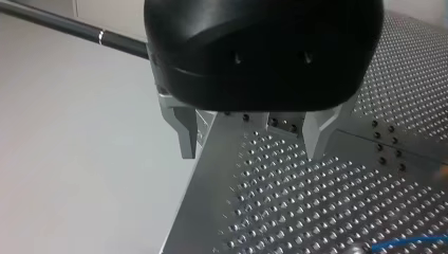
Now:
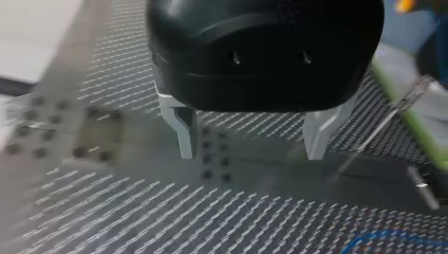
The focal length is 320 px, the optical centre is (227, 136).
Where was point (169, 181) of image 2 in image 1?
[347, 160]
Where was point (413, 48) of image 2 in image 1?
out of view
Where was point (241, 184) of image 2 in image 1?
[415, 177]
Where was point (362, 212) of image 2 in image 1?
out of view
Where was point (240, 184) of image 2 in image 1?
[414, 177]
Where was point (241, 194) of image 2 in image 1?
[416, 185]
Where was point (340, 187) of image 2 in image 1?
out of view
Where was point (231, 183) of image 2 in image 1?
[406, 174]
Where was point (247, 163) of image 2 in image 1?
[420, 160]
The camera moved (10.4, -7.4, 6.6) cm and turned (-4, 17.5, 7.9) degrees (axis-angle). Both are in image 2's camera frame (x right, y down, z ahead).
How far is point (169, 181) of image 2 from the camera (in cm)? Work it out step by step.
Match in image 1: (347, 160)
Lens distortion: small
Corrected for the turn = (347, 160) rotated by (4, -17.5, -7.9) degrees = (245, 128)
Shift in x = 245 - 169 = 76 px
Pixels from centre = 245 - 227 = 18 px
Depth = (focal length · move right - pixels from centre · move ahead) / shift = (320 · 10.4 - 18 · 6.6) / 76 = (3328 - 118.8) / 76 = 3209.2 / 76 = 42.2 cm
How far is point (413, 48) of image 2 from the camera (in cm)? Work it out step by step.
Match in image 1: out of view, so can't triangulate
Depth by eye ≈ 132.1 cm
